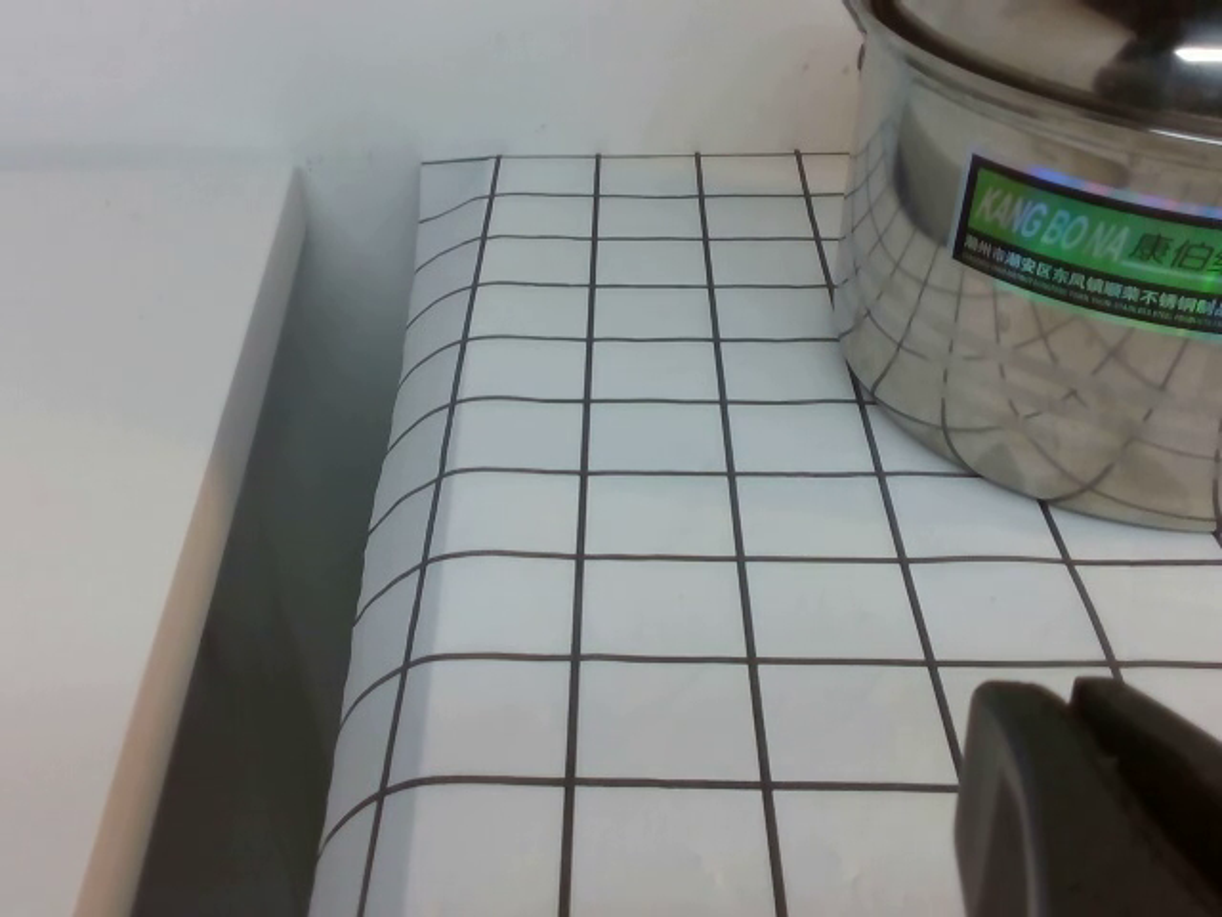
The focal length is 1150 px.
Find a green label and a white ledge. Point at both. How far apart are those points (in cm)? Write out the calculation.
Green label: pixel (1089, 249), depth ≈ 30.0 cm
White ledge: pixel (132, 497), depth ≈ 34.5 cm
Offset across the image ≈ 27.3 cm
Depth offset = 34.5 − 30.0 = 4.5 cm
Distance = √(offset across the image² + depth offset²) = √(27.3² + 4.5²) = 27.7 cm
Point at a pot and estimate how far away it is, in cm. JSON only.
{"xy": [1049, 287], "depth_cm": 31.2}
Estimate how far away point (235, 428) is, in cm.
38.5
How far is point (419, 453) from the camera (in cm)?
35.9
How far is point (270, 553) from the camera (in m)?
0.578
